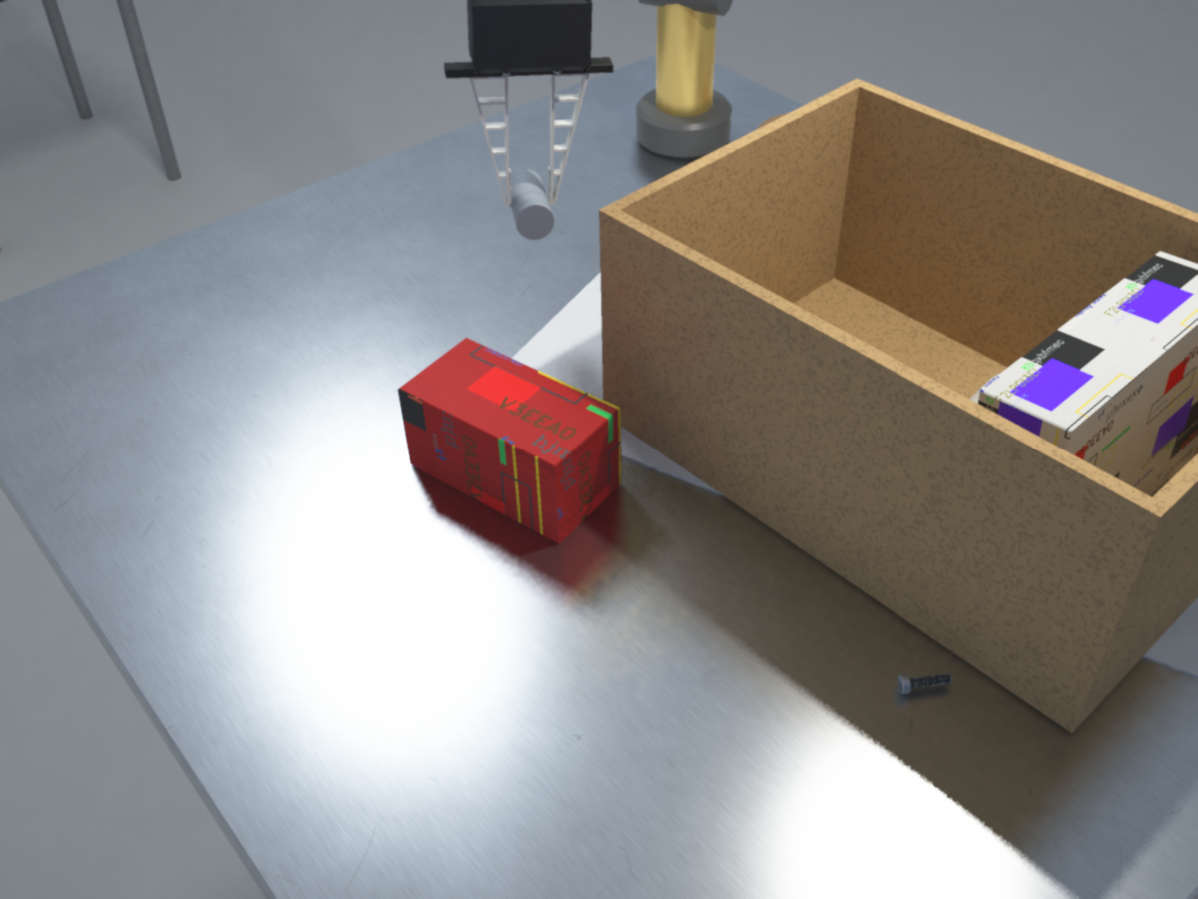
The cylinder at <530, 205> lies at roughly 859 millimeters from the camera.
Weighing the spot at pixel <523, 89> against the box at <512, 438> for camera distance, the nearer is the box at <512, 438>.
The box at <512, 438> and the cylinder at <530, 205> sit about 186 millimeters from each other.
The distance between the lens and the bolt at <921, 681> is 702 millimeters.
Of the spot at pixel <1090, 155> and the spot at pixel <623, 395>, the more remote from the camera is the spot at pixel <1090, 155>.
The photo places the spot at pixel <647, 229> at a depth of 758 millimeters.
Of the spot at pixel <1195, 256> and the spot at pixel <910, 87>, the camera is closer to the spot at pixel <1195, 256>.
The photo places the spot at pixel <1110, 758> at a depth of 671 millimeters.
